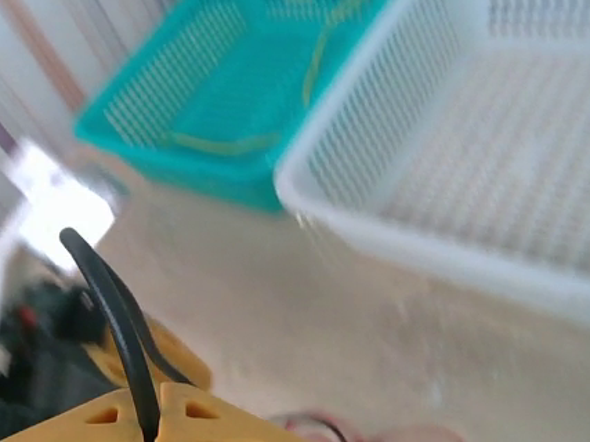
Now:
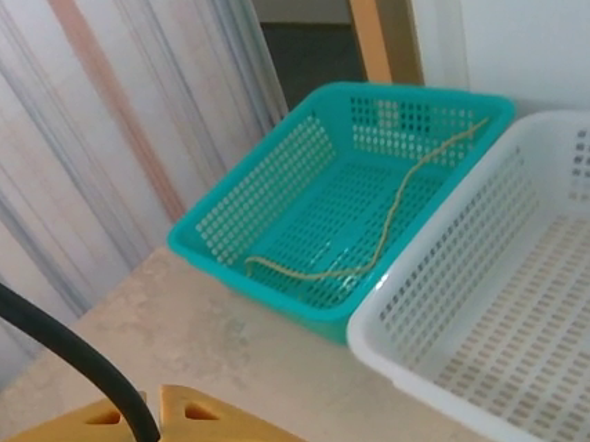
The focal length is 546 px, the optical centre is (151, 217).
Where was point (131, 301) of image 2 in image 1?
hidden
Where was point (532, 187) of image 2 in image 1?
[451, 23]
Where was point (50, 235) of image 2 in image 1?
out of view
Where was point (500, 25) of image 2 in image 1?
out of view
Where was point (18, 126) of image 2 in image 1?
out of view
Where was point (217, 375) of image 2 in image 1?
[145, 267]
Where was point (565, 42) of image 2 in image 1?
out of view
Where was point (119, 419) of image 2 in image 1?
on the gripper
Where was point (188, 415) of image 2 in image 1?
on the gripper
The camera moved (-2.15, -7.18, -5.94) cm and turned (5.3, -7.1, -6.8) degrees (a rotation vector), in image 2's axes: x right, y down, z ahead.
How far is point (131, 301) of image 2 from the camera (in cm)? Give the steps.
Match in image 1: hidden, so can't triangulate
Depth ≈ 77.7 cm
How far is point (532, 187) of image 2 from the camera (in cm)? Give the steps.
Match in image 1: (451, 23)
Lens distortion: small
With the camera's turn undone = (451, 23) rotated by (-5.3, 7.1, 6.8) degrees = (556, 107)
Shift in y = 107 - 187 = -80 px
Pixels from centre = 107 - 217 = -110 px
Depth = (focal length × move down - pixels from centre × move ahead) / shift = (546 × (-7.18) - (-110) × (-5.94)) / (-80) = (-3920.28 - 653.4) / (-80) = -4573.68 / (-80) = 57.2 cm
